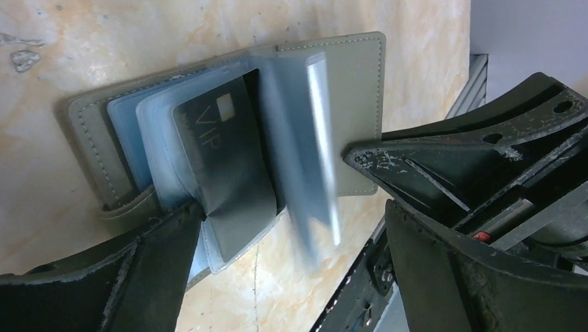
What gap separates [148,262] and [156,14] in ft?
0.311

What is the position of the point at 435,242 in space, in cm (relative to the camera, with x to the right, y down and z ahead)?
(4.2, 2.3, 9.7)

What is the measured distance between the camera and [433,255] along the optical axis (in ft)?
0.324

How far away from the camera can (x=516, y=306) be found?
6.3 cm

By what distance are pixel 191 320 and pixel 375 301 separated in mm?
244

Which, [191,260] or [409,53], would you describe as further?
[409,53]

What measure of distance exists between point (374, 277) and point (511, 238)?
181mm

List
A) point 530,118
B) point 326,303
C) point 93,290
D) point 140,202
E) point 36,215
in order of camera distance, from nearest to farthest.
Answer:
point 93,290
point 36,215
point 140,202
point 530,118
point 326,303

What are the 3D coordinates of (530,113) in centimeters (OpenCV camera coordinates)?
(12.3, -2.7, 16.9)

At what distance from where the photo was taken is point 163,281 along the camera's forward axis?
0.353ft

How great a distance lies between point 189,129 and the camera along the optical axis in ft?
0.419

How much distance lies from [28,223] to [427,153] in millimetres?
186

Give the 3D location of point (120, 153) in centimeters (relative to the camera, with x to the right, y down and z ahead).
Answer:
(-6.9, -0.5, 12.8)

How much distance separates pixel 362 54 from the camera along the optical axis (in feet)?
0.541

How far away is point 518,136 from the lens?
16.3cm

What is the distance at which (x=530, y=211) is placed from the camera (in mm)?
172

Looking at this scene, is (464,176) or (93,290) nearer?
(93,290)

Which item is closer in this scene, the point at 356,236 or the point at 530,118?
the point at 530,118

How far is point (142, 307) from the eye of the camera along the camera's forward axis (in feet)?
0.305

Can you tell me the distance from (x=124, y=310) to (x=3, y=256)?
0.193 feet

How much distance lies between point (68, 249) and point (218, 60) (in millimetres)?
100

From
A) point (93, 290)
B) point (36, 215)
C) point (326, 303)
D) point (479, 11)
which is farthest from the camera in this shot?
point (479, 11)

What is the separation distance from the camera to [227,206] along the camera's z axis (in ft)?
0.499
